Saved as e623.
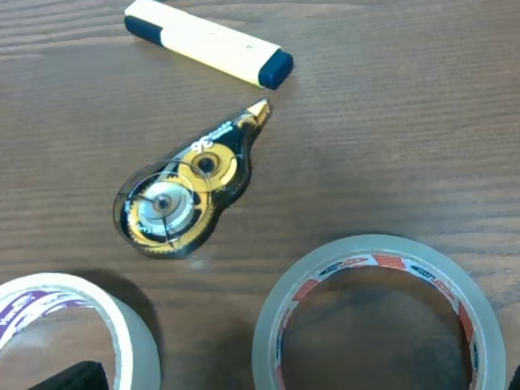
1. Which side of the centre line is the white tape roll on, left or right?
Right
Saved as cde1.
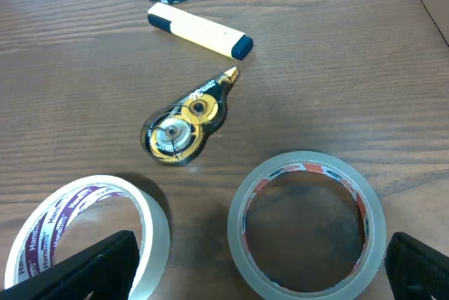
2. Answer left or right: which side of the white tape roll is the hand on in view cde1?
Left
